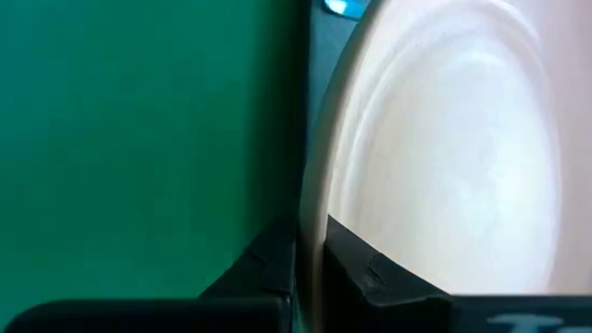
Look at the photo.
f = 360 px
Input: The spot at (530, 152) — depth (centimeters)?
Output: 17.6 centimeters
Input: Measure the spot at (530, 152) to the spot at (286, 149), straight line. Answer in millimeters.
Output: 145 millimeters
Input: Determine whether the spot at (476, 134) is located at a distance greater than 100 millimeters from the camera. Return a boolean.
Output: true
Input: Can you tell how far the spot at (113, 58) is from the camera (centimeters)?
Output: 19.1 centimeters
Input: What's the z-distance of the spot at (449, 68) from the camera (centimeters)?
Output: 14.3 centimeters
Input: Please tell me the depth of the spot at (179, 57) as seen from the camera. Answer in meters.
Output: 0.215 meters
